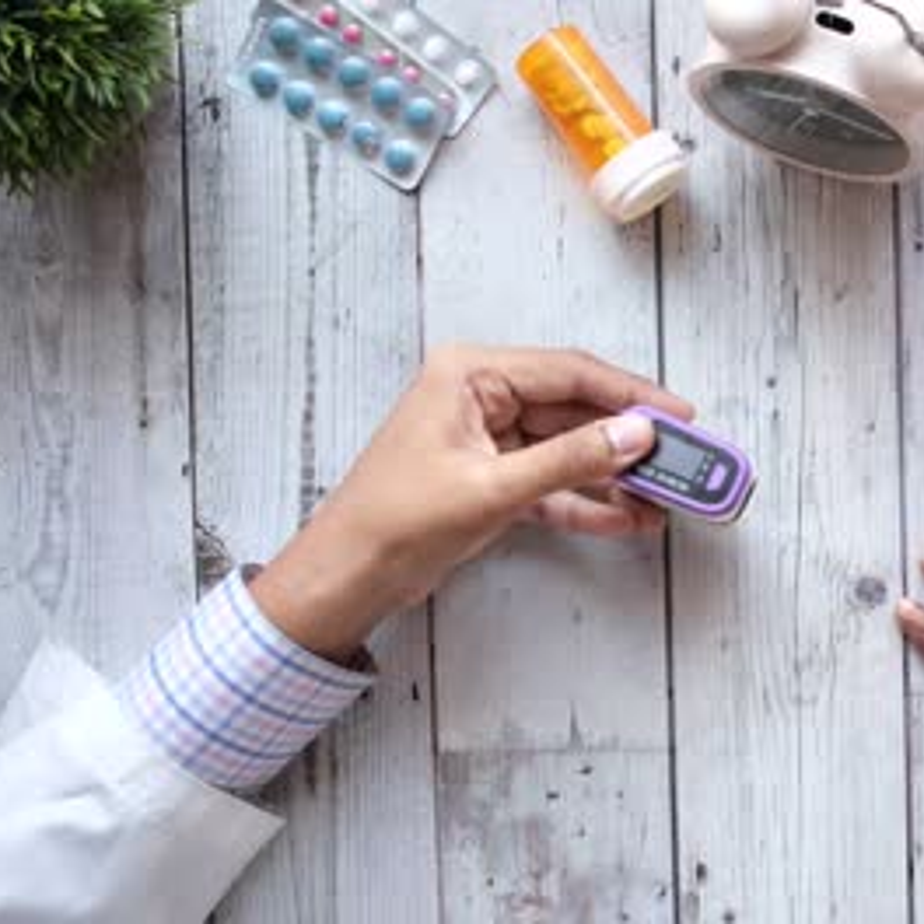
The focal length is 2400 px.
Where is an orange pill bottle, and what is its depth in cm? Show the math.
Pixel: (600, 124)
Endpoints: (537, 40), (659, 204)
Size in the image = sqrt((659 - 537)^2 + (204 - 40)^2) = 204 px
True size ≈ 8.2 cm
Distance = focal length * true size / size in the image = 2400 * 8.2 / 204 = 96.5 cm
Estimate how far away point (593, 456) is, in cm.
89.8
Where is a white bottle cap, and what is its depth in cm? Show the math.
Pixel: (638, 176)
Endpoints: (600, 204), (680, 148)
Size in the image = sqrt((680 - 600)^2 + (204 - 148)^2) = 98 px
True size ≈ 3.9 cm
Distance = focal length * true size / size in the image = 2400 * 3.9 / 98 = 95.5 cm
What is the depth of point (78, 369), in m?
0.981
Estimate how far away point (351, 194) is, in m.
0.983
